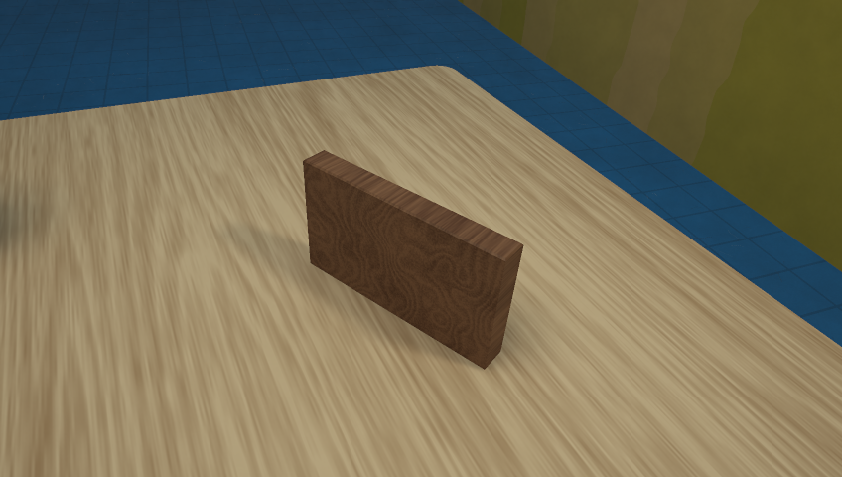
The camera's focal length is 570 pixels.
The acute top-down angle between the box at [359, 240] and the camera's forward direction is 55°.
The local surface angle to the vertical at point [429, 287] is 0°.
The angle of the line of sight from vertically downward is 53°.
